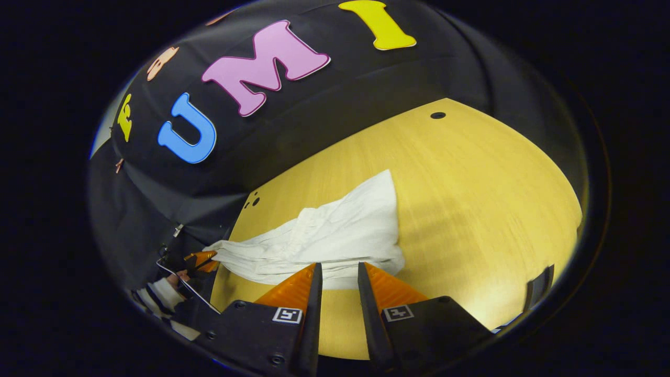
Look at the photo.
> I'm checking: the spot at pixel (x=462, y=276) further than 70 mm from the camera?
yep
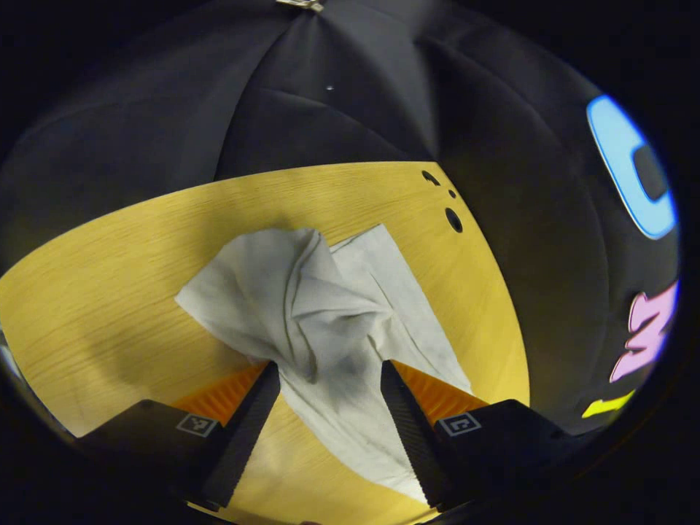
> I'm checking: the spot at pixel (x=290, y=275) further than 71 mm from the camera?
yep
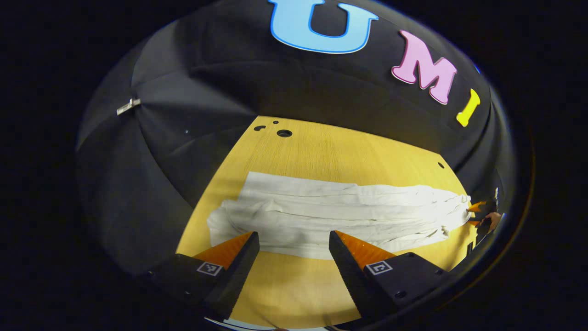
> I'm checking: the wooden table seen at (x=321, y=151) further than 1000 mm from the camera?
nope
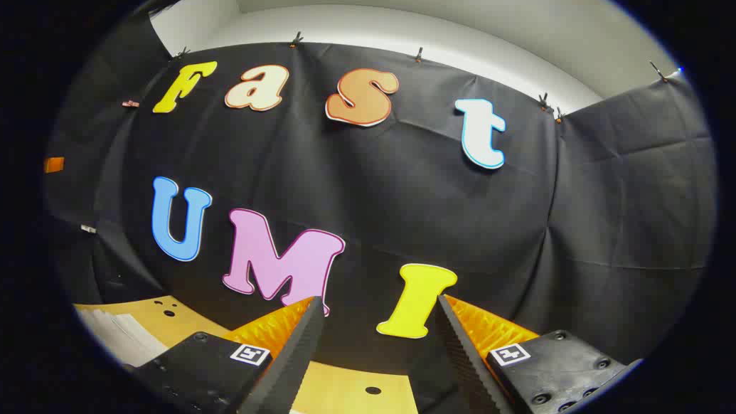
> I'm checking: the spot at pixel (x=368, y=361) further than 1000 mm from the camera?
nope
